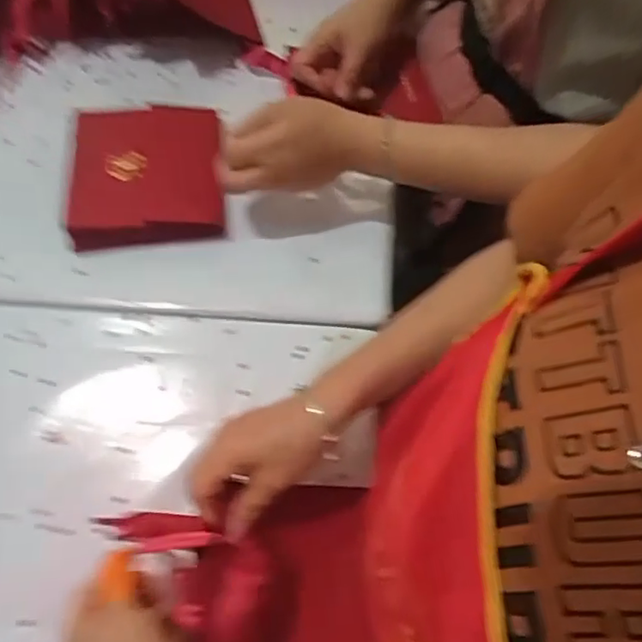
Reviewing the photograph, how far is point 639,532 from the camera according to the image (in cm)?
18.0

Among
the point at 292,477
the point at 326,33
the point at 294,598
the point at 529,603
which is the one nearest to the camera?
the point at 529,603

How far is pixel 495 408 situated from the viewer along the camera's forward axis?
0.232 metres

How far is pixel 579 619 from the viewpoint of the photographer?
0.584ft

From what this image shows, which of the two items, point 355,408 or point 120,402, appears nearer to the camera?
point 355,408

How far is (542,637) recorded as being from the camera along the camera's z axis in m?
0.187

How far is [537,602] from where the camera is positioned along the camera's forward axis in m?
0.191

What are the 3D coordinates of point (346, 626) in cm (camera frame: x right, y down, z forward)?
(1.9, 23.1, 44.2)

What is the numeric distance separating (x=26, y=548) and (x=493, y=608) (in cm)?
39.4

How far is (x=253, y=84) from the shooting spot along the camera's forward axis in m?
0.629

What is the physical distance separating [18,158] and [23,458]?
0.302 metres

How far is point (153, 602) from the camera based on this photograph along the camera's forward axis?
0.395m

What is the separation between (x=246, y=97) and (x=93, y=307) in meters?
0.277

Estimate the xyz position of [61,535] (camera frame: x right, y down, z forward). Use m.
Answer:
(-0.206, 0.170, 0.464)

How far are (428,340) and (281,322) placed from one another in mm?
173

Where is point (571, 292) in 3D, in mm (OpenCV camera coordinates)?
(98, -11, 230)

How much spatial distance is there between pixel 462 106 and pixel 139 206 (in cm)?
32.1

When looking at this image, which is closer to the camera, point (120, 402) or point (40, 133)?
point (120, 402)

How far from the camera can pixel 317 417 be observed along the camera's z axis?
396 mm

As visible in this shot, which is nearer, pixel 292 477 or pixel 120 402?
pixel 292 477

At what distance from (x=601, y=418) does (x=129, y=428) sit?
400 mm

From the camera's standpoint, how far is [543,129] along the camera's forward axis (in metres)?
0.471

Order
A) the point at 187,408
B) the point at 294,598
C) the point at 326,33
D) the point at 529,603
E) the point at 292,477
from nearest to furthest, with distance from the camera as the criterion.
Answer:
the point at 529,603 < the point at 292,477 < the point at 294,598 < the point at 187,408 < the point at 326,33
